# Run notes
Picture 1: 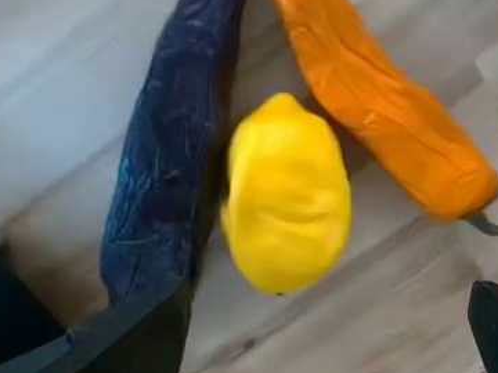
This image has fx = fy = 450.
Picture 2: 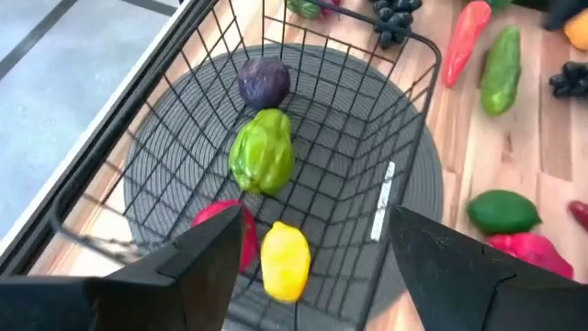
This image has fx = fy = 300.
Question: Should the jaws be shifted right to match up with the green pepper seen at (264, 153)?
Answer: No

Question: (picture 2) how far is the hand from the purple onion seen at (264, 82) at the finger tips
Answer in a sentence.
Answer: Measured from the fingertips, the purple onion seen at (264, 82) is 25.2 cm away.

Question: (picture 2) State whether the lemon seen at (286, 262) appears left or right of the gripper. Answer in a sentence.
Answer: Relative to my fingers, the lemon seen at (286, 262) is on my left.

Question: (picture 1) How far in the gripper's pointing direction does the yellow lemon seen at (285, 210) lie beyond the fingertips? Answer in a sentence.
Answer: Moving straight along its axis, the tool tip reaches the level of the yellow lemon seen at (285, 210) after 4.2 cm.

